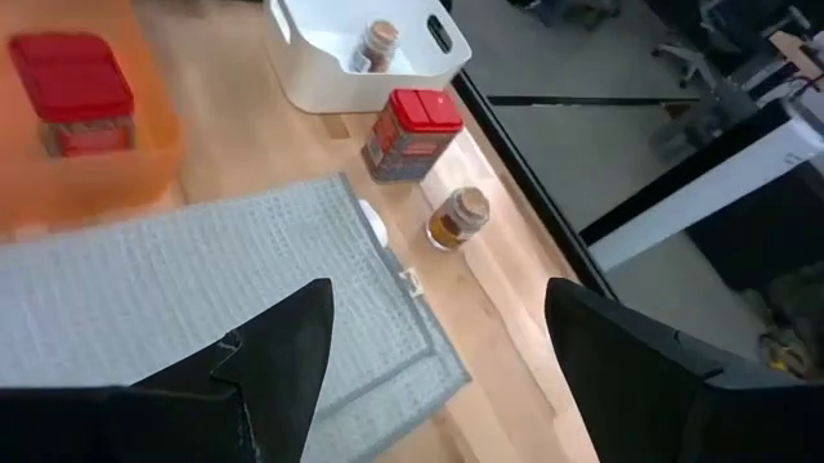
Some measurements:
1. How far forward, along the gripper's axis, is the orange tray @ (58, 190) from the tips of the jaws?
Approximately 14.5 cm.
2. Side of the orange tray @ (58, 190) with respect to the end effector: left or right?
Left, as far as I can tell.
